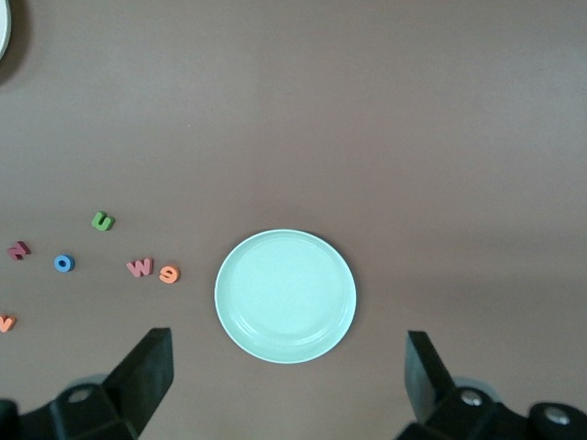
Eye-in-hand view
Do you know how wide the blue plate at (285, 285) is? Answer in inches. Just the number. 7.8
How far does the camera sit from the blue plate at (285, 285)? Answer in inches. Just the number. 22.4
